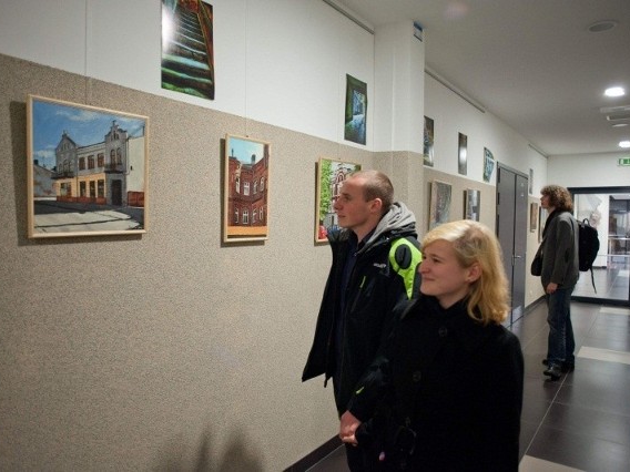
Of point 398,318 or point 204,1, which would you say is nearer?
point 398,318

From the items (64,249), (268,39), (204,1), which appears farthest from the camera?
(268,39)

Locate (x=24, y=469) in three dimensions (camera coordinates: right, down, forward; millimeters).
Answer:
(-927, 746, 1496)

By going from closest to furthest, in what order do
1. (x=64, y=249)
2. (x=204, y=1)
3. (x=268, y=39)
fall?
(x=64, y=249), (x=204, y=1), (x=268, y=39)

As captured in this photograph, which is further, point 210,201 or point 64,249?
point 210,201

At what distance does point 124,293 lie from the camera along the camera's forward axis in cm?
178

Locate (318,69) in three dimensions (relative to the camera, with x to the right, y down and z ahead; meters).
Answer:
(0.02, -1.00, 2.84)

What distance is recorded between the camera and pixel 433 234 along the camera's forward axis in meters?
1.47

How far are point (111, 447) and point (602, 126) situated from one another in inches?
302

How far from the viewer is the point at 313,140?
9.17 ft

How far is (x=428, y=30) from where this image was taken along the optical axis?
11.8 feet

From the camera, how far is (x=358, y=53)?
10.6 feet

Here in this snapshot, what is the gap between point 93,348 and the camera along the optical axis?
66.1 inches

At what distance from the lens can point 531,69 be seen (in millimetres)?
4509

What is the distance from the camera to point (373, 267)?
1789mm

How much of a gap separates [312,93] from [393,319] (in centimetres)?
160

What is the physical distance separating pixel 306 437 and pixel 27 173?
83.7 inches

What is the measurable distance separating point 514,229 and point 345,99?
4917 mm

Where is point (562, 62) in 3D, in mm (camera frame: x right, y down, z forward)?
(2220, -1556, 4298)

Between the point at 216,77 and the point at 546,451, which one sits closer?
the point at 216,77

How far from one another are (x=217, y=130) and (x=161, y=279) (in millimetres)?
721

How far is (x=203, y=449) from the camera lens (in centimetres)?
213

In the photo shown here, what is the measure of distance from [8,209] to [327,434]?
2308 mm
